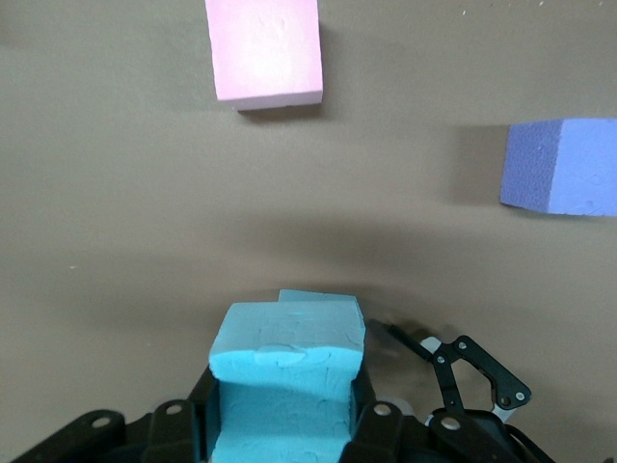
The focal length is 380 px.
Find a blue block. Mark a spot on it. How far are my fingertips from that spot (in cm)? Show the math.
Where the fingertips would meet: at (288, 377), depth ≈ 16.4 cm
Blue block: at (560, 169), depth ≈ 23.5 cm
Ahead = object depth − fingertip depth = 23.5 − 16.4 = 7.1 cm
Right of the fingertips ≈ 16.8 cm
Down from the fingertips ≈ -10.4 cm
Distance = √(ahead² + right² + down²) = √(7.1² + 16.8² + (-10.4)²) = 21.0 cm
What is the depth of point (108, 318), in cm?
30.8
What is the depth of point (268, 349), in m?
0.14
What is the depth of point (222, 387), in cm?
13.9
